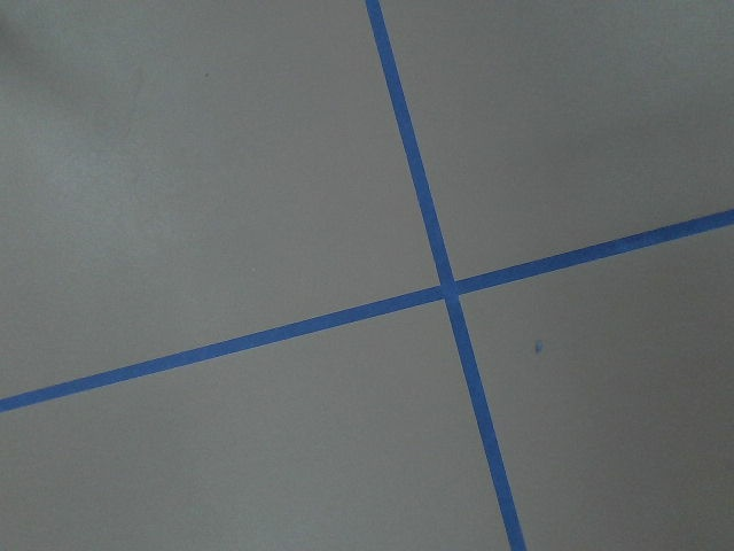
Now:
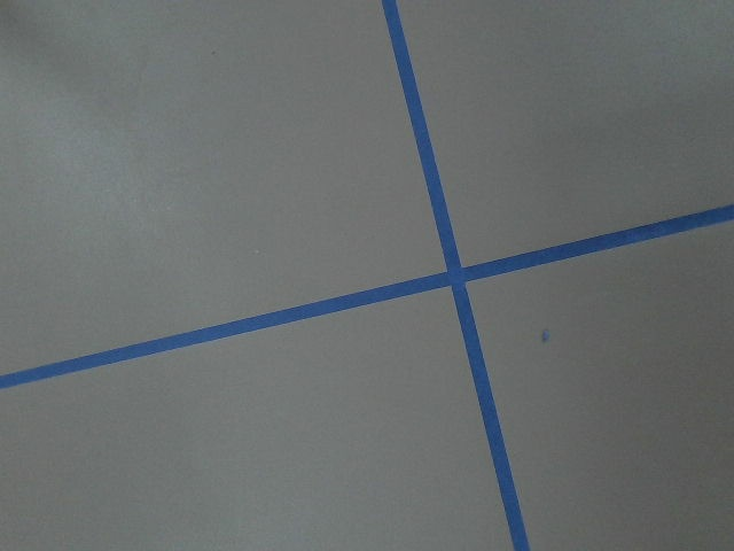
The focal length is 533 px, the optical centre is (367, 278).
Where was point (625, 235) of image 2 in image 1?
[615, 245]
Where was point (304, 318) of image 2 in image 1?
[300, 334]
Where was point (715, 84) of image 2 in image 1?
[700, 93]
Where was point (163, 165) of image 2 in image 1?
[159, 187]
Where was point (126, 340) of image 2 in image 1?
[126, 359]
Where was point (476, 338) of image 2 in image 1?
[471, 350]
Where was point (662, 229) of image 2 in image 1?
[652, 238]
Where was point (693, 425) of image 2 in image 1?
[688, 432]
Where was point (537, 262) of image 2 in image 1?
[529, 273]
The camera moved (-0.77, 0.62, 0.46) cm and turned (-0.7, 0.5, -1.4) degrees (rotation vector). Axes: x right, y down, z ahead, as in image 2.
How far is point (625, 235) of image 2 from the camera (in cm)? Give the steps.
In image 1: (615, 245)
Lens distortion: small
Corrected for the turn = (615, 245) rotated by (0.7, -0.5, 1.4) degrees = (610, 245)
Disparity in x = 610 - 625 = -15 px
Pixels from centre = 610 - 367 = 243 px
Depth = (focal length * move right - pixels from centre * move ahead) / disparity = (533 * (-0.77) - 243 * 0.46) / (-15) = (-410.41 - 111.78) / (-15) = -522.19 / (-15) = 34.8 cm
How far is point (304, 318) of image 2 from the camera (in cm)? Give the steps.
In image 1: (300, 334)
Lens distortion: small
Corrected for the turn = (300, 334) rotated by (0.7, -0.5, 1.4) degrees = (294, 326)
Disparity in x = 294 - 304 = -10 px
Pixels from centre = 294 - 367 = -73 px
Depth = (focal length * move right - pixels from centre * move ahead) / disparity = (533 * (-0.77) - (-73) * 0.46) / (-10) = (-410.41 - (-33.58)) / (-10) = -376.83 / (-10) = 37.7 cm
